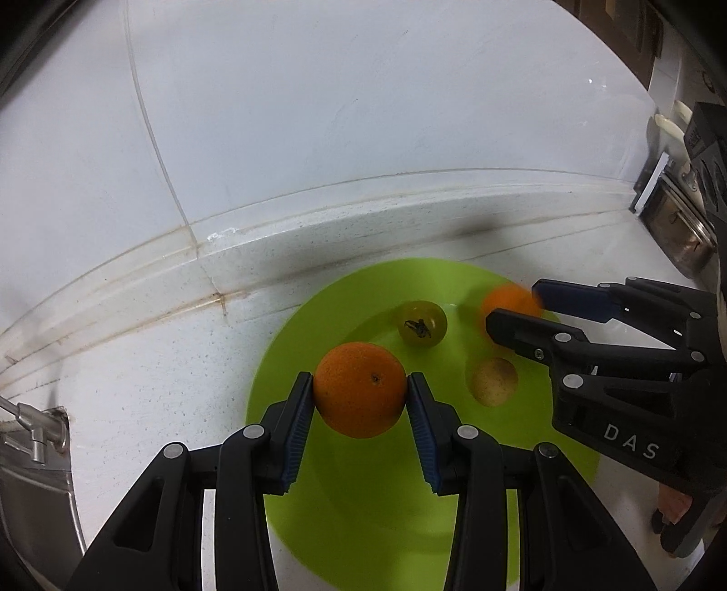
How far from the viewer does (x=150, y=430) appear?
0.135 metres

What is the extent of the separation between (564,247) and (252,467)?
0.334 metres

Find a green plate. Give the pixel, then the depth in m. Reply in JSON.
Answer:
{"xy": [363, 522], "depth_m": 0.110}

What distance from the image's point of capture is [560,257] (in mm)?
234

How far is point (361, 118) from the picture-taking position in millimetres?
141

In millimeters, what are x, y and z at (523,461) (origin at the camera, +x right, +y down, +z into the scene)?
(49, 46, 65)

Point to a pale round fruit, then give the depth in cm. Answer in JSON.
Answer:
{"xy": [495, 381], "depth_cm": 13.7}

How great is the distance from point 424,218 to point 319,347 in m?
0.131

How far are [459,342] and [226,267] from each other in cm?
16.6

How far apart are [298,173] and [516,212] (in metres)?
0.215

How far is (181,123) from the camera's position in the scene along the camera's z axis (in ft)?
0.333

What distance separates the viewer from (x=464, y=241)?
0.777ft

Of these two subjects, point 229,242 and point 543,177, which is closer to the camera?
point 229,242

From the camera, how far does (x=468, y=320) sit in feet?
0.585

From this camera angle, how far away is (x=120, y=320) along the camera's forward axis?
0.166 meters

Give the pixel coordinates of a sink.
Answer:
(32, 490)

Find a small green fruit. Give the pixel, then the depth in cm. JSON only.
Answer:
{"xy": [422, 324], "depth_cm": 15.4}

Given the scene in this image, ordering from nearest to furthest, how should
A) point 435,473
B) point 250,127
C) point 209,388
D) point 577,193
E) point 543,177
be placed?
point 435,473
point 250,127
point 209,388
point 543,177
point 577,193

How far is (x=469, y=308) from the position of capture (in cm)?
18.1

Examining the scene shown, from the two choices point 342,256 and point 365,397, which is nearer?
point 365,397

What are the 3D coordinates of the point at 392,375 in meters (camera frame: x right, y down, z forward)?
(0.012, 0.026, 0.107)

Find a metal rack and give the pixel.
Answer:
(677, 232)
